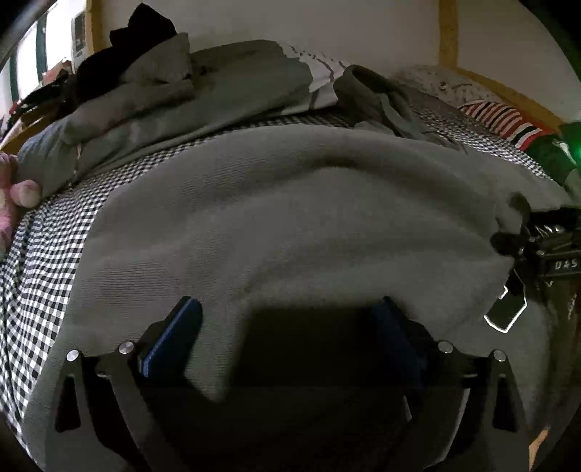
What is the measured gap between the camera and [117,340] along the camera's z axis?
0.09 meters

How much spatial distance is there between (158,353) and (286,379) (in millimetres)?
57

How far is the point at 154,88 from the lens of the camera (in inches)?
10.94

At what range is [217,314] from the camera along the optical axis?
0.344ft

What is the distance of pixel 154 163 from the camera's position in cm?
29.2

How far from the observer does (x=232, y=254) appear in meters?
0.12

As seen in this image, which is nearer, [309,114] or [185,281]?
[185,281]

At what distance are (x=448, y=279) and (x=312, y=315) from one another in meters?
0.09

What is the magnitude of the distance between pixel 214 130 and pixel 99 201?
0.737 ft

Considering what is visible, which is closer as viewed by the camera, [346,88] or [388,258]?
[388,258]

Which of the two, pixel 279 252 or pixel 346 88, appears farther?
pixel 346 88

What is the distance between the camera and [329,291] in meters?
0.11

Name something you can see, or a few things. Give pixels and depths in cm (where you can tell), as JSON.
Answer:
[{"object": "striped cloth", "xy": [501, 120]}, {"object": "black-and-white checked cover", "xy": [47, 254]}, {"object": "grey hoodie", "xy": [291, 225], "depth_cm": 12.2}]

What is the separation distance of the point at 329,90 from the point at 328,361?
1.420 ft

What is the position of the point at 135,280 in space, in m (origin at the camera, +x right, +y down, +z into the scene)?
(-0.093, 0.024, 0.113)

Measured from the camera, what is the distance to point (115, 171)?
11.89 inches

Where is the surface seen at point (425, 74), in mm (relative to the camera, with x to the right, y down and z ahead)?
(697, -842, 735)

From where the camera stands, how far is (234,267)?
4.54 inches
